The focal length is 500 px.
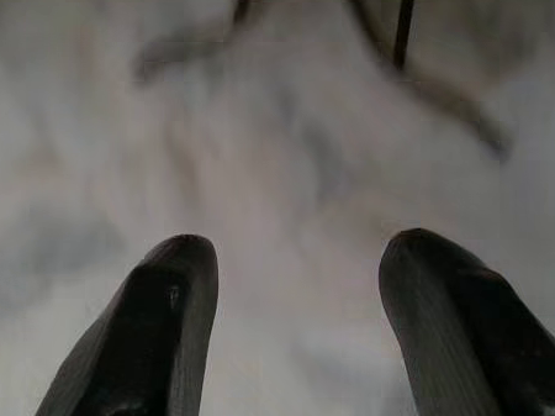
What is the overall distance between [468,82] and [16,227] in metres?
0.790

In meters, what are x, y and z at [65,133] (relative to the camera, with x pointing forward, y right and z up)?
(0.848, -0.361, 0.126)

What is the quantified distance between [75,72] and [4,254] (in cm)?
34.5

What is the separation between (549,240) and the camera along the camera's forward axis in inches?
31.66

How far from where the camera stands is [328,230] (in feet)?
2.569

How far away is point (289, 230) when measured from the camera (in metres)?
0.783

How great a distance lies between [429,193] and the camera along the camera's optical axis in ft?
2.644

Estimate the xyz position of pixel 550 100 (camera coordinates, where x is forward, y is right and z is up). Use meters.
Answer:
(0.852, 0.461, 0.180)

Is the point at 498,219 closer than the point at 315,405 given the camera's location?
No

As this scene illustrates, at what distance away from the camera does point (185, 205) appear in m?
0.797

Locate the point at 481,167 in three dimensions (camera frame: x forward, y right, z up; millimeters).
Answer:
(821, 332, 66)

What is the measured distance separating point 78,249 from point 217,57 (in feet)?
1.348

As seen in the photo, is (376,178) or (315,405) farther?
(376,178)

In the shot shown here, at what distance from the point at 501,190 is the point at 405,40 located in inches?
11.40

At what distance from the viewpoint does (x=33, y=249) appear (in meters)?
0.782

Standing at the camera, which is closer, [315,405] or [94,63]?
[315,405]

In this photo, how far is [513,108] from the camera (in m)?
0.849

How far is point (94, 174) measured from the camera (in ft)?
2.689

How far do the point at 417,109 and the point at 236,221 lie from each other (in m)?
0.360

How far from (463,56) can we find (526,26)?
0.133 meters

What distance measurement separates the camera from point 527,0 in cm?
92.5
